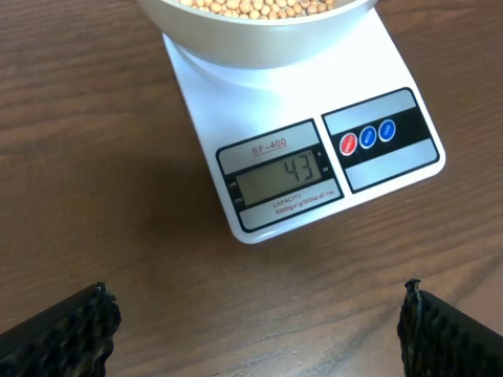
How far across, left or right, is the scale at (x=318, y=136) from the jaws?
Right by 0.037 meters.

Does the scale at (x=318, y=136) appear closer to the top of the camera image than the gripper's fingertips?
Yes.

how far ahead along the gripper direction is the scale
0.143 meters.

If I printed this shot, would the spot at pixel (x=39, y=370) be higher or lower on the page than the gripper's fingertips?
Lower.

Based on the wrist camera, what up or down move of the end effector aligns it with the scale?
Up by 0.006 meters.

